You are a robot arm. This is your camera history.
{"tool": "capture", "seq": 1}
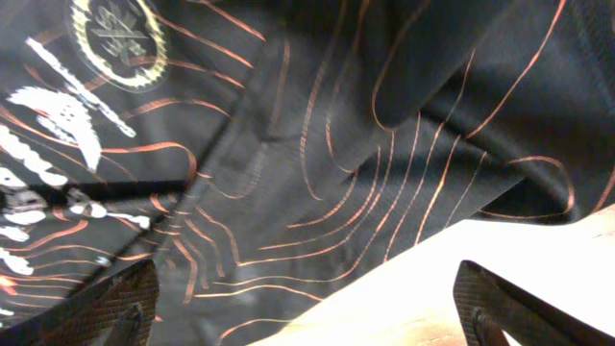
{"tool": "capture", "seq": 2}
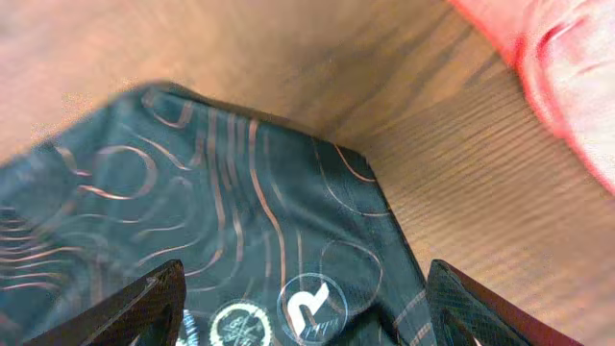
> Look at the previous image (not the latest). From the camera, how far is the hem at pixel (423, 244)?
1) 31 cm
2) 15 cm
2
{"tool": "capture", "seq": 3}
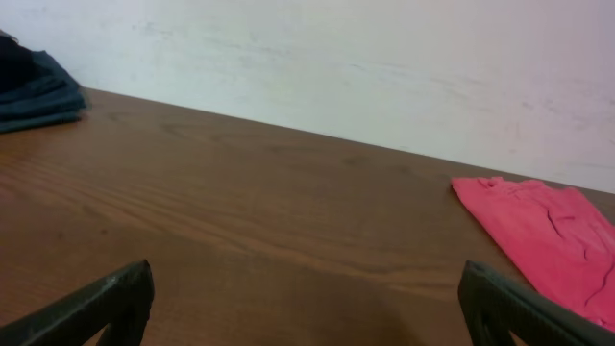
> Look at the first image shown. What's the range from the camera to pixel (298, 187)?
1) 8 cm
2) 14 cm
2
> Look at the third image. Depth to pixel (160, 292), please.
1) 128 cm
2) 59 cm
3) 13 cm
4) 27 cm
4
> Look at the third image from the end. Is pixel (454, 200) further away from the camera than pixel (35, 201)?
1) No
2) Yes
1
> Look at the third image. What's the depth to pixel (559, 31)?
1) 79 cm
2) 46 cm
2
